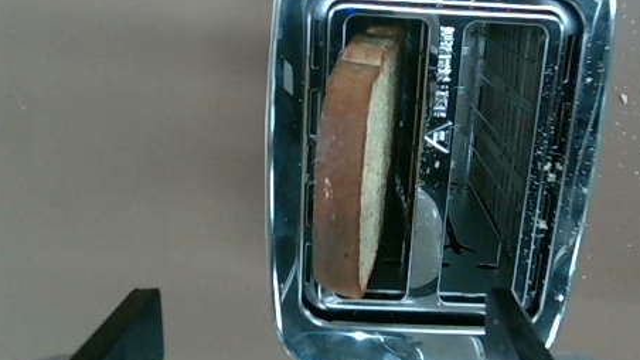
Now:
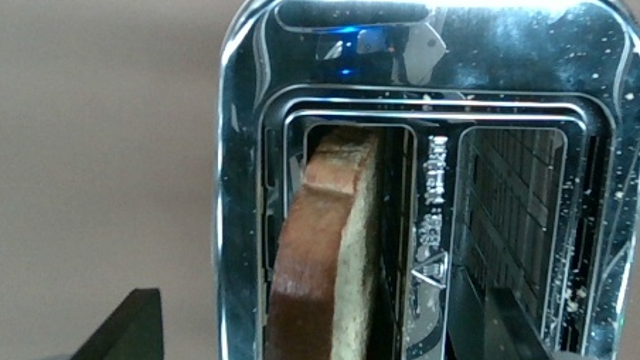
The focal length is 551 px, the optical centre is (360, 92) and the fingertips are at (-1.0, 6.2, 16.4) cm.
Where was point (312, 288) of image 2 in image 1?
[351, 119]
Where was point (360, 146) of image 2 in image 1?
[386, 38]
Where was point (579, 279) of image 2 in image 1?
[557, 154]
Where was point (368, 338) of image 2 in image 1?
[387, 203]
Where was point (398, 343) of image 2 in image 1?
[409, 211]
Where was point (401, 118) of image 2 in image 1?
[419, 13]
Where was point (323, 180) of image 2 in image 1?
[357, 57]
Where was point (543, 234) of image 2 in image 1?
[529, 118]
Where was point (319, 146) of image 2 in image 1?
[354, 37]
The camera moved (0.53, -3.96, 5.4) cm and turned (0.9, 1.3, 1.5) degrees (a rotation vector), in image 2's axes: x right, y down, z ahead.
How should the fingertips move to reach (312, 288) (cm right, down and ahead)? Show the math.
Same point in image 1: (351, 119)
Lens distortion: small
Without the rotation = (351, 119) rotated by (-0.9, -1.3, -1.5) degrees = (339, 128)
Shift in y = 128 - 288 = -160 px
Pixels from centre = 128 - 92 = 36 px
Depth = (focal length * move down - pixels from centre * move ahead) / shift = (551 * (-3.96) - 36 * 5.4) / (-160) = (-2181.96 - 194.4) / (-160) = -2376.36 / (-160) = 14.9 cm
Right of the camera = (x - centre x) * depth / focal length = (312 - 360) * 14.9 / 551 = -1.3 cm
Down from the camera = (y - centre y) * depth / focal length = (288 - 92) * 14.9 / 551 = 5.3 cm
From the fingertips = (right, down, depth) - fingertips = (-1.3, 5.3, 14.9) - (-1.0, 6.2, 16.4) = (-0.3, -0.9, -1.5) cm
Would closing now pinch that exact spot? maybe
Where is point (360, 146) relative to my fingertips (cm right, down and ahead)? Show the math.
Same point in image 1: (386, 38)
Lens distortion: small
Without the rotation = (386, 38) rotated by (-0.9, -1.3, -1.5) degrees = (372, 46)
Shift in y = 46 - 146 = -100 px
Pixels from centre = 46 - 92 = -46 px
Depth = (focal length * move down - pixels from centre * move ahead) / shift = (551 * (-3.96) - (-46) * 5.4) / (-100) = (-2181.96 - (-248.4)) / (-100) = -1933.56 / (-100) = 19.3 cm
Right of the camera = (x - centre x) * depth / focal length = (360 - 360) * 19.3 / 551 = 0.0 cm
Down from the camera = (y - centre y) * depth / focal length = (146 - 92) * 19.3 / 551 = 1.9 cm
From the fingertips = (right, down, depth) - fingertips = (0.0, 1.9, 19.3) - (-1.0, 6.2, 16.4) = (1.0, -4.3, 2.9) cm
Would closing now pinch that exact spot? no
